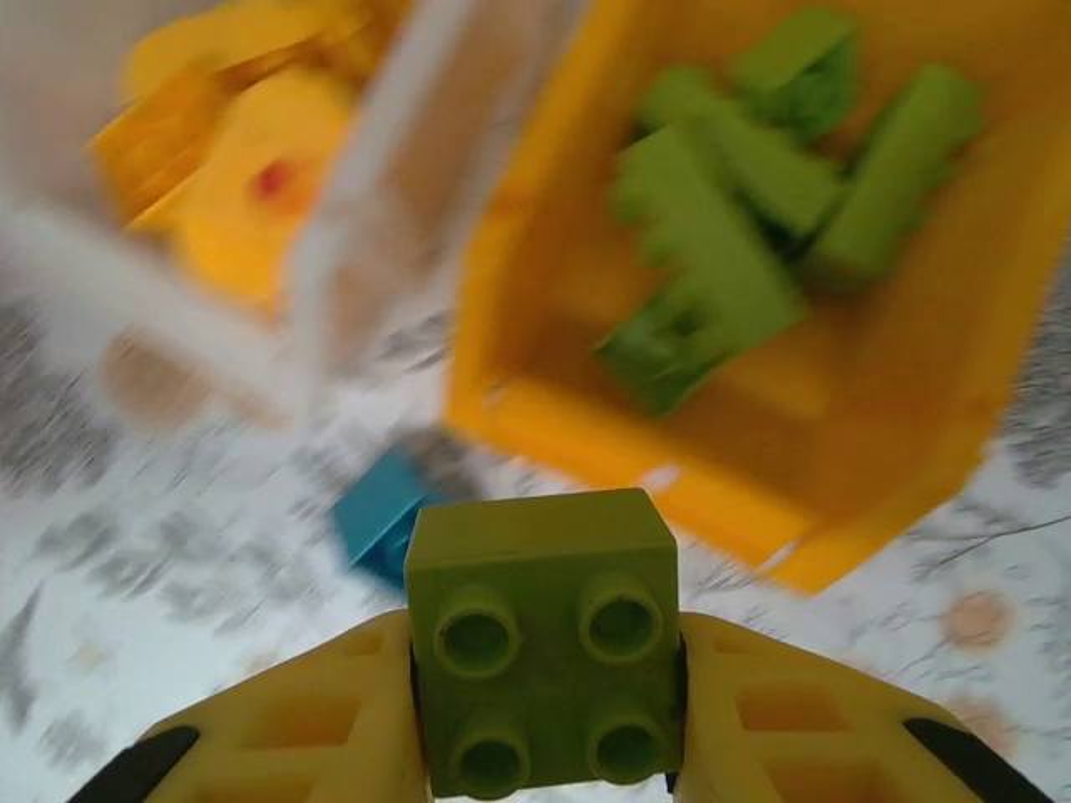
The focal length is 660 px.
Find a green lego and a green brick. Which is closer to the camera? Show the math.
Green lego: pixel (544, 594), depth ≈ 7.6 cm
Green brick: pixel (906, 159), depth ≈ 18.7 cm
Depths: 7.6 < 18.7
Answer: green lego
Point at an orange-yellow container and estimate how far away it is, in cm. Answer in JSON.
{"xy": [839, 430], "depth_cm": 19.4}
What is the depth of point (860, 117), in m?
0.21
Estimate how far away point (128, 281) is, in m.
0.19
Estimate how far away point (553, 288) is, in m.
0.22
